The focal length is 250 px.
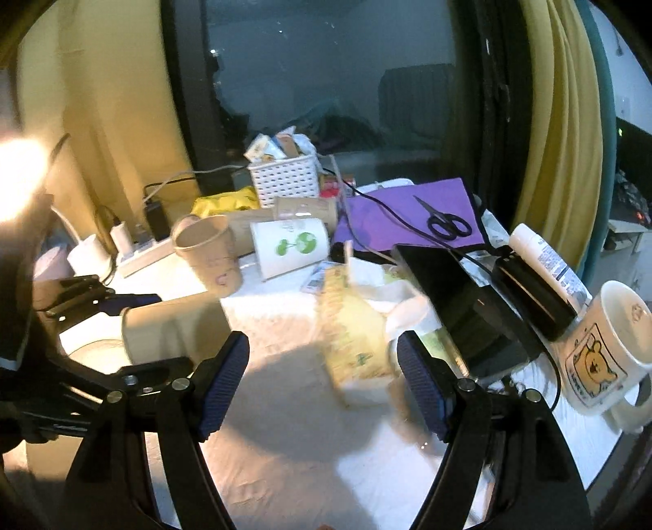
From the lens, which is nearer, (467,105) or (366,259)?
(366,259)

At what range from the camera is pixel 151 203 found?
0.374m

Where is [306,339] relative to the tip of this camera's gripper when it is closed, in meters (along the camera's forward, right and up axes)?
(0.099, -0.016, -0.031)

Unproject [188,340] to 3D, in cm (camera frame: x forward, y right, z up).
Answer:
(14.6, -8.9, -4.8)

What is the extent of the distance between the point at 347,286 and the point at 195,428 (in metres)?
0.168

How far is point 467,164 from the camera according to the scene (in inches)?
29.69

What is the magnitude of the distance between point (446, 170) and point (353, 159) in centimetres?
43.8

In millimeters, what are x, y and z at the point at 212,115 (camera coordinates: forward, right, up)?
(388, -214, 295)

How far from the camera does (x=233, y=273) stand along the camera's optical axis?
0.286m

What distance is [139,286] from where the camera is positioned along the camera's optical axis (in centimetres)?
33.5

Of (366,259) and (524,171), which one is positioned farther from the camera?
(524,171)

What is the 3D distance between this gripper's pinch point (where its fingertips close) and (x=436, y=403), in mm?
72

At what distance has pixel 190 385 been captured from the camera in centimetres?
7.0

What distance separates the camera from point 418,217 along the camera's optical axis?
31.3 cm

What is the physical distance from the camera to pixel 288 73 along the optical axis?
0.421 meters

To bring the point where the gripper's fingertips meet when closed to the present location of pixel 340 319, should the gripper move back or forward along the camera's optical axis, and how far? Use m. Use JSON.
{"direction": "forward", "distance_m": 0.060}

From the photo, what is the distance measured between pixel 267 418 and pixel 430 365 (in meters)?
0.144

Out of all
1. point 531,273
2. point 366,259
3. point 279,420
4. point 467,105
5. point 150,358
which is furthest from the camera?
point 467,105

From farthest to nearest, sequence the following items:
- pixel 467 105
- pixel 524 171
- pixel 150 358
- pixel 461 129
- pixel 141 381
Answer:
pixel 461 129, pixel 467 105, pixel 524 171, pixel 150 358, pixel 141 381

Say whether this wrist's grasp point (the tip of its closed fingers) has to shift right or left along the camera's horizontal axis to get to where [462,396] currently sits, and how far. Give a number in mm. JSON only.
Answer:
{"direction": "right", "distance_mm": 45}

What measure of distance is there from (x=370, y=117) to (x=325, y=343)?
615mm

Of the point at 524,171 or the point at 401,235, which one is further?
the point at 524,171

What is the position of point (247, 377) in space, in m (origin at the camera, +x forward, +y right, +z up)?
(0.200, -0.067, -0.097)

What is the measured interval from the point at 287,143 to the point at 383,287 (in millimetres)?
281

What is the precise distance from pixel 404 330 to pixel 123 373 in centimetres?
18.2

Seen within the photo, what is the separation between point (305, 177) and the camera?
14.15 inches

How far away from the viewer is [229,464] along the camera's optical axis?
13.5cm
